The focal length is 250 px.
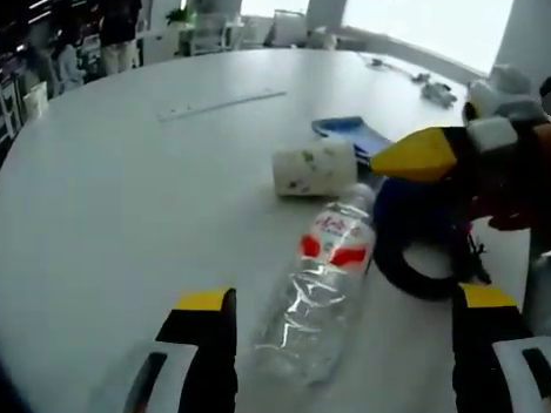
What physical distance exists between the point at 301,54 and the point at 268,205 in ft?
3.260

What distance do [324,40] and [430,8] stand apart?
3.638ft

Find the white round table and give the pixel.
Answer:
(114, 201)

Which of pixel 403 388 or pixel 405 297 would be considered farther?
pixel 405 297

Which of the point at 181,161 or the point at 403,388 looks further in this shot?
the point at 181,161

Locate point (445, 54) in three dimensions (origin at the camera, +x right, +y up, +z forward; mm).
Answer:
(1491, 1411, 1570)

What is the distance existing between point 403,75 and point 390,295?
3.807 feet

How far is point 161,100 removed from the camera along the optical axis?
1.575 feet

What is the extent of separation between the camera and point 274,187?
10.22 inches

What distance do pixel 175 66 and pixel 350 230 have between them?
0.853 meters

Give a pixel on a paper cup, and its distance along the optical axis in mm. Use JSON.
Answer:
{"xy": [313, 168], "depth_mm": 237}

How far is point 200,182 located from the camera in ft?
0.941

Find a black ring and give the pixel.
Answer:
[418, 266]

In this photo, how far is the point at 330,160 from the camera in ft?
0.773

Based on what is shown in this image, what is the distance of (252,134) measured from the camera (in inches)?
14.90

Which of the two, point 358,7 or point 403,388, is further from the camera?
point 358,7

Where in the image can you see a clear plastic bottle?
[318,283]

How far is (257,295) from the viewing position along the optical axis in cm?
19.0

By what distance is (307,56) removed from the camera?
3.126 feet

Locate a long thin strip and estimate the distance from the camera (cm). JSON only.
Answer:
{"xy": [219, 105], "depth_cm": 46.4}

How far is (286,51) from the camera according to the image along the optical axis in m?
1.024

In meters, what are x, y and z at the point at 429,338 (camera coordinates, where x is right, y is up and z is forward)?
(0.116, -0.113, 0.153)
